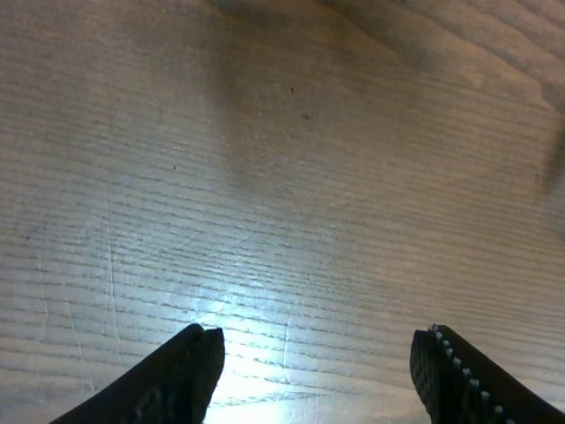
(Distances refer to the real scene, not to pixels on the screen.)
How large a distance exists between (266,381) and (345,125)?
0.14 meters

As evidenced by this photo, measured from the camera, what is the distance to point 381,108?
18.0cm

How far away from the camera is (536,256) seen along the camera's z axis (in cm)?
20.9

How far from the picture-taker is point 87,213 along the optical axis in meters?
0.18

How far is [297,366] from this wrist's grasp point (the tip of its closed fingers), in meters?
0.13

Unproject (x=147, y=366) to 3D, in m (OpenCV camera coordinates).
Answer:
(-0.025, 0.029, 0.074)

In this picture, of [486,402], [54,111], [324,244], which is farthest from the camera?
[324,244]

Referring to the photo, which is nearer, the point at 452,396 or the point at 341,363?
the point at 452,396

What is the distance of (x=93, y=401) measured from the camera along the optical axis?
0.06m

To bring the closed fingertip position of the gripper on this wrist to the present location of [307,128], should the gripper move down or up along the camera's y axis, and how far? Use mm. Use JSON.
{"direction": "up", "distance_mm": 73}

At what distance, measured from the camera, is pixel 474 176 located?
19.3cm

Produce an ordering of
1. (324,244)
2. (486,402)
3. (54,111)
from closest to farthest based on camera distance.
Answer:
(486,402), (54,111), (324,244)

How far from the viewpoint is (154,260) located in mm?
187

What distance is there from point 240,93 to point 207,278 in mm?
89

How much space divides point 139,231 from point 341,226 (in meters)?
0.10

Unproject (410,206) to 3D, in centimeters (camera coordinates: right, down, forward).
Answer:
(6.7, -0.3, 19.4)

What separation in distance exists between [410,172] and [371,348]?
0.10 m

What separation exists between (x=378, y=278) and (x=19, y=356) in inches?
7.04

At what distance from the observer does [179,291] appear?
19.2cm

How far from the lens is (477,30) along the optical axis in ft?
0.57

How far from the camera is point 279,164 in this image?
7.15 inches

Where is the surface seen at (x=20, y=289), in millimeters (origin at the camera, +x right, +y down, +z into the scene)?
(-118, 35, 184)

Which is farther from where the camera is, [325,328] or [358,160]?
[325,328]

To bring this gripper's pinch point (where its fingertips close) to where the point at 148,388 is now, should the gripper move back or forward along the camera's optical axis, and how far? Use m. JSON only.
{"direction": "back", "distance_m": 0.028}

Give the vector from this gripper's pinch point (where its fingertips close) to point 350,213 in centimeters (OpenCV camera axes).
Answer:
(2.6, -3.3, 9.6)

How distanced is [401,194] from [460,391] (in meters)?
0.13

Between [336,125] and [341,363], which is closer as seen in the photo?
[336,125]
